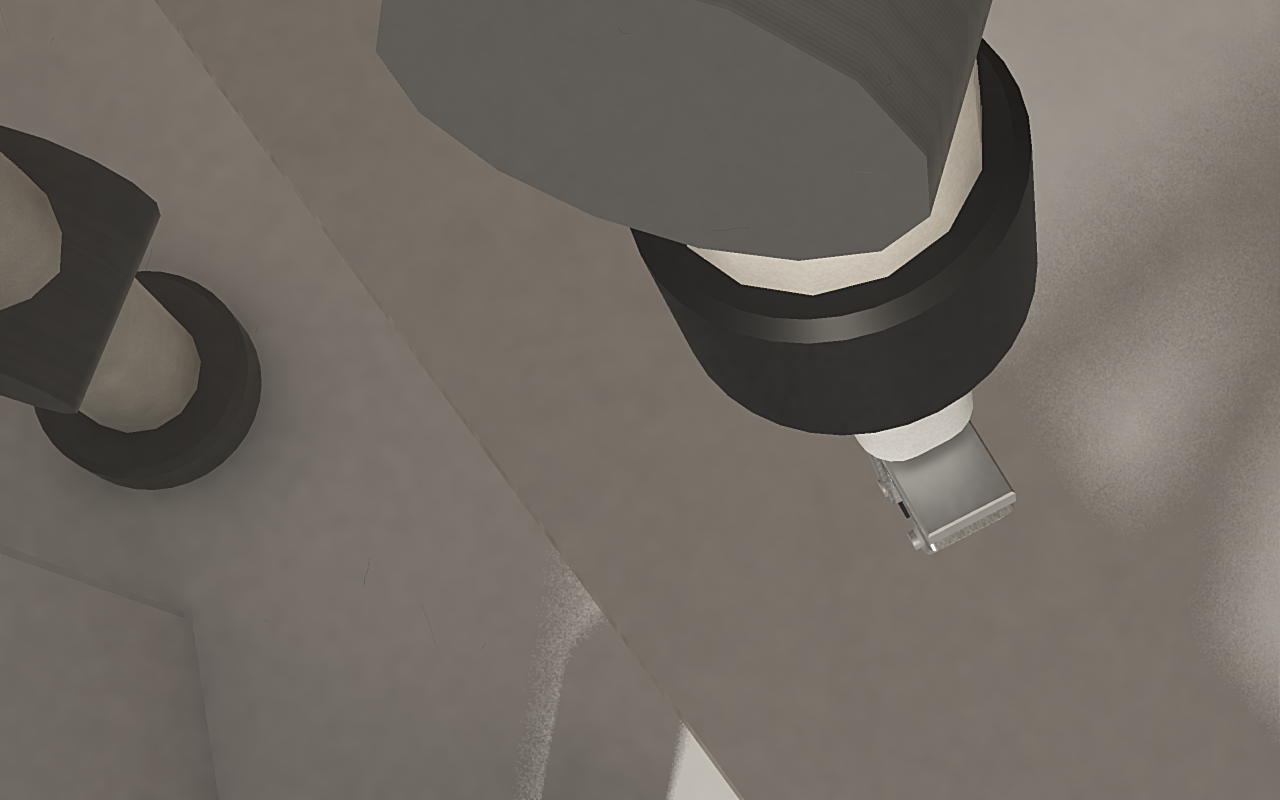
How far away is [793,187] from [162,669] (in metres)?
0.500

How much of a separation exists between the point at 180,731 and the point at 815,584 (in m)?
0.858

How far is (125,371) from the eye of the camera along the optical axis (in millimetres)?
600

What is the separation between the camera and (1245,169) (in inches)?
59.66

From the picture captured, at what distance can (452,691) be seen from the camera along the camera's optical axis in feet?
2.229

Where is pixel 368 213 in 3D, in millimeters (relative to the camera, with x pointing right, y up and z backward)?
(-271, 186, -1490)

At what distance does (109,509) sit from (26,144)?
0.759ft

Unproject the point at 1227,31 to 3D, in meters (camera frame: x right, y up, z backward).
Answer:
(0.610, 0.382, -1.552)

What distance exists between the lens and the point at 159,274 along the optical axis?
690 millimetres

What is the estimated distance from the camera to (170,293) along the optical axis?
0.686 metres

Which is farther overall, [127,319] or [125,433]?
[125,433]

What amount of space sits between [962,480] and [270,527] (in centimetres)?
44.7

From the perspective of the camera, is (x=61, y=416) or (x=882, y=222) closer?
(x=882, y=222)

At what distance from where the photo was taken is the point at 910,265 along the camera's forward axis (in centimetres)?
25.0

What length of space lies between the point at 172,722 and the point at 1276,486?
3.767ft

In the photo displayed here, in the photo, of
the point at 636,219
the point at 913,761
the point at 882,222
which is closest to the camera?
the point at 882,222

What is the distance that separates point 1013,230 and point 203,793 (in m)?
0.505

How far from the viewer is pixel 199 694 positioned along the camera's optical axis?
0.672 meters

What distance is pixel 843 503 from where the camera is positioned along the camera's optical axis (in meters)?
1.427

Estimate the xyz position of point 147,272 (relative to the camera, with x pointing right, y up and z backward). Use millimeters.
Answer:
(-228, 59, -692)

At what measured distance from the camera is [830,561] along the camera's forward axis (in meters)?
1.413

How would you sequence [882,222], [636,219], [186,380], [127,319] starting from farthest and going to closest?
[186,380], [127,319], [636,219], [882,222]
